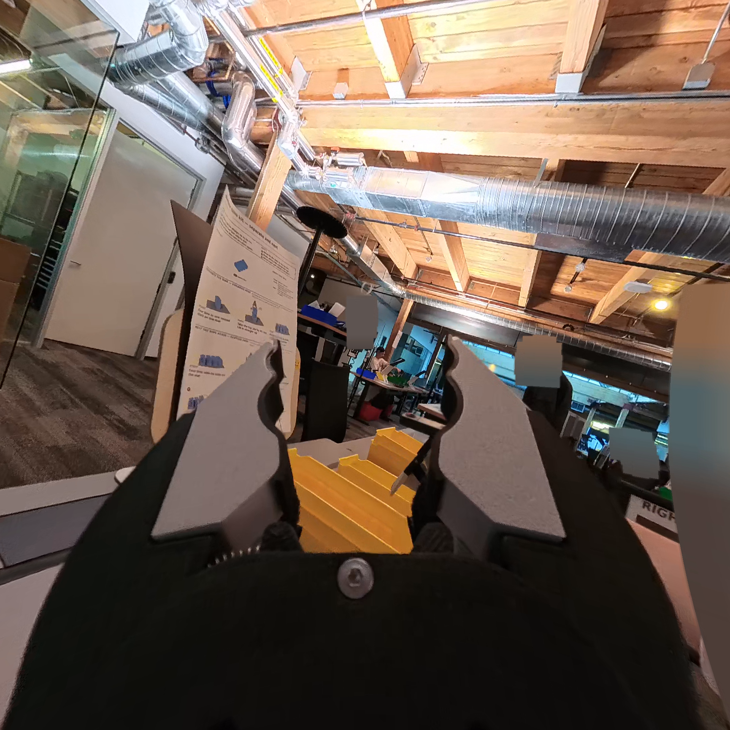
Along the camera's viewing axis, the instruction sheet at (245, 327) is 0.6 metres out.
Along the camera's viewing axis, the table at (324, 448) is 1.1 metres out.
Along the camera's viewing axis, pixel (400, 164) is 3.6 metres out.
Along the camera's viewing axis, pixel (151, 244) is 3.6 metres out.
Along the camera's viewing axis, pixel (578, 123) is 2.0 metres out.
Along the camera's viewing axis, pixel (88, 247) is 3.2 metres out.
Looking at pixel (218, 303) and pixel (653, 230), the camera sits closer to pixel (218, 303).
